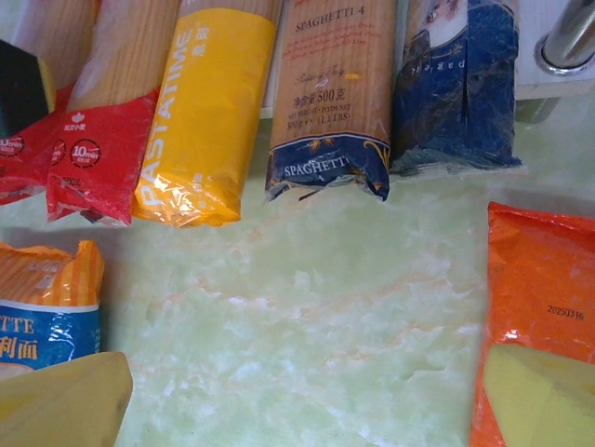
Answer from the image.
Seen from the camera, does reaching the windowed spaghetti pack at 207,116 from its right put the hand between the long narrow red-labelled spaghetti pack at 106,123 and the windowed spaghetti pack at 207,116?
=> no
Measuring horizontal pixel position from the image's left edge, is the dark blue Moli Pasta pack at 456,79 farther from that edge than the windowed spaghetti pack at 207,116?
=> yes
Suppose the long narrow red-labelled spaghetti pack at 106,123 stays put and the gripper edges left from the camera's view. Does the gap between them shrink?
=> yes
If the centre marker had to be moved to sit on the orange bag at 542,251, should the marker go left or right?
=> right
